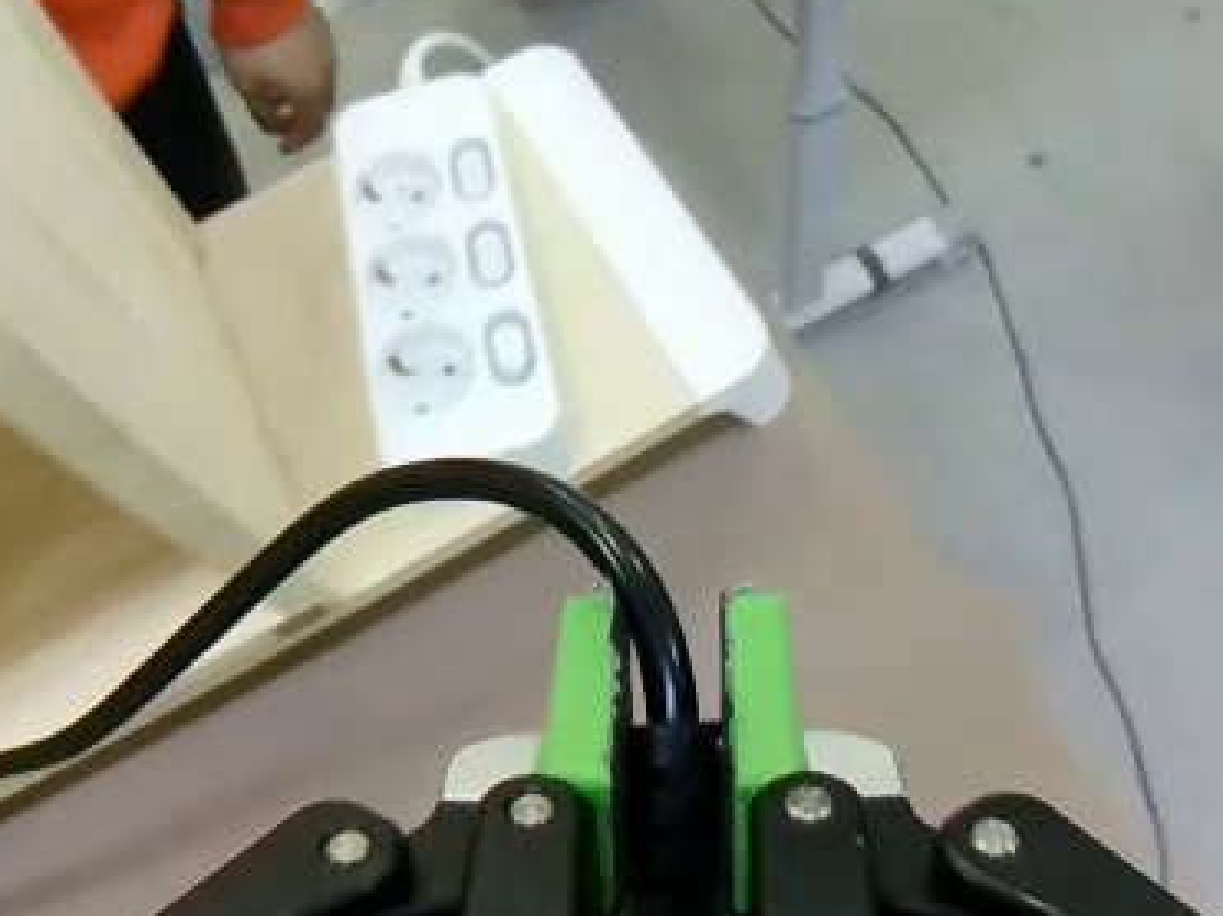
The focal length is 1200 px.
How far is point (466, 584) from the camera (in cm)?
49.7
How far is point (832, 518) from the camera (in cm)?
49.8
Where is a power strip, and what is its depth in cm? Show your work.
Location: (456, 285)
Edges: (356, 299), (528, 268)
Apparent size = sqrt((528 - 356)**2 + (299 - 268)**2) = 175 px
Real size ~ 7.1 cm
Distance from the camera = focal length * real size / apparent size = 1200 * 7.1 / 175 = 48.7 cm
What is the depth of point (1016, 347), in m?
1.488
